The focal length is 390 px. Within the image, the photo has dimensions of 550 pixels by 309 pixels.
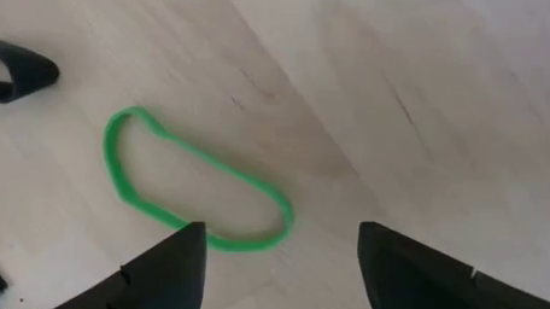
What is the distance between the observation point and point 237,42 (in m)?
0.121

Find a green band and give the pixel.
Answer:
(194, 184)

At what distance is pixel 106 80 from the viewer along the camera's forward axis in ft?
0.442

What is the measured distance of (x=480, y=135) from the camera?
0.113 meters

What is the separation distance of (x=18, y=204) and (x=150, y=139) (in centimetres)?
7.9

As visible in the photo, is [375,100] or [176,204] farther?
[176,204]

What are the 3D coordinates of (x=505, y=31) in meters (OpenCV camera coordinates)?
(0.058, -0.031, 0.104)

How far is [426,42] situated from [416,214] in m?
0.051

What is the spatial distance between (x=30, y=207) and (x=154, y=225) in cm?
6.2

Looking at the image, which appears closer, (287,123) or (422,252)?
(422,252)

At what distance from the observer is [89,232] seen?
15.8 cm

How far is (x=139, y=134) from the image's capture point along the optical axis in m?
0.138

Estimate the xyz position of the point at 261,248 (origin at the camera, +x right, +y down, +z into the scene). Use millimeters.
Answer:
(-5, 33, 138)

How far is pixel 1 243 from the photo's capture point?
173 mm

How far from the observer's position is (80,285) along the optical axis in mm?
169

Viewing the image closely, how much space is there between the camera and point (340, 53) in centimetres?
11.5

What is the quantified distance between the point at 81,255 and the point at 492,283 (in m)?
0.156
